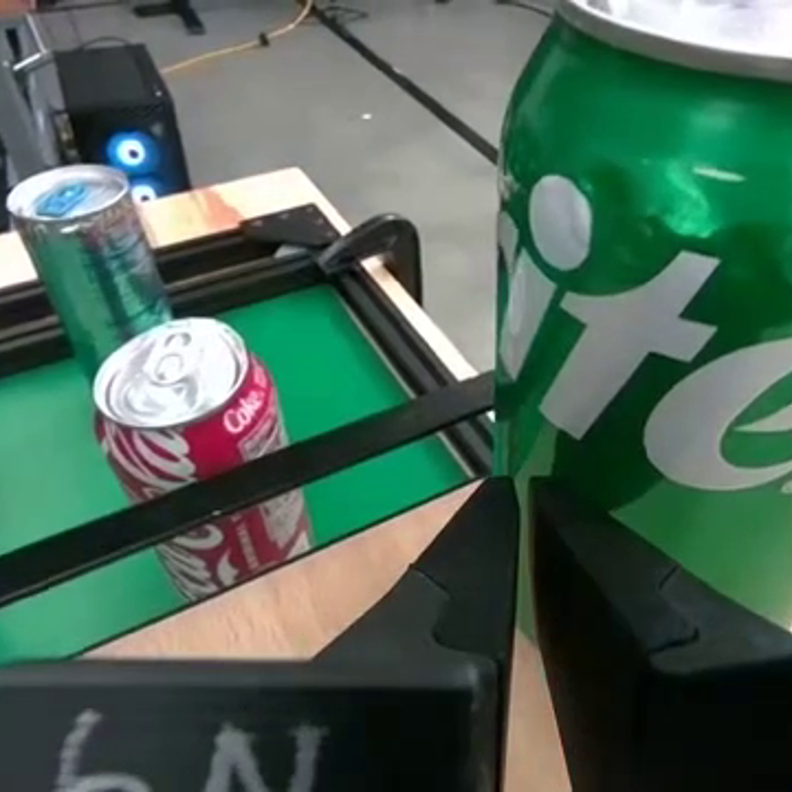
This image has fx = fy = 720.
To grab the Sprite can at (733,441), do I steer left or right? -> Right
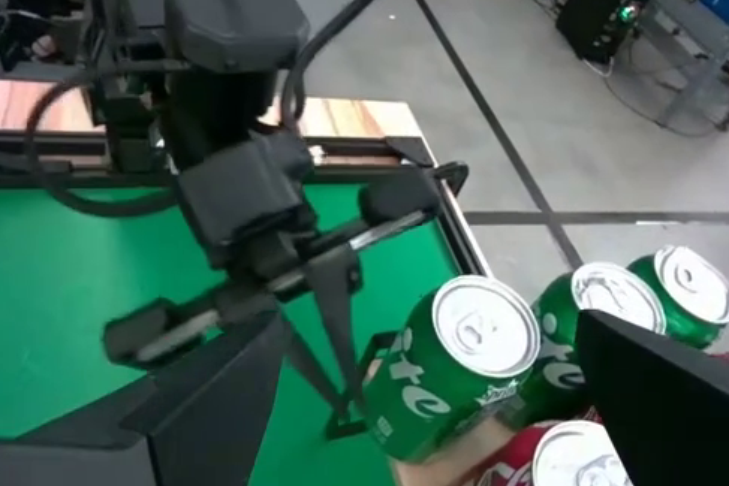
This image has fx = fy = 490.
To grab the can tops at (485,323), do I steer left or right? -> Right
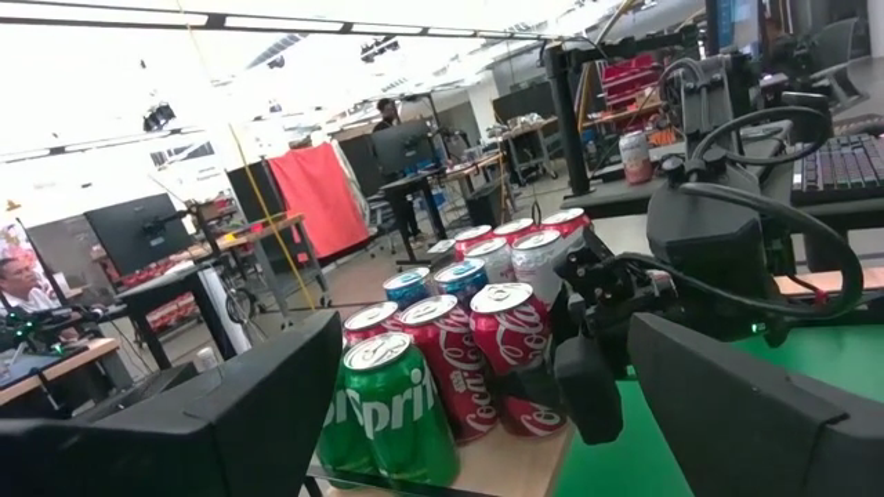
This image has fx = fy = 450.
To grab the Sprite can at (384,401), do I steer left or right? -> Left
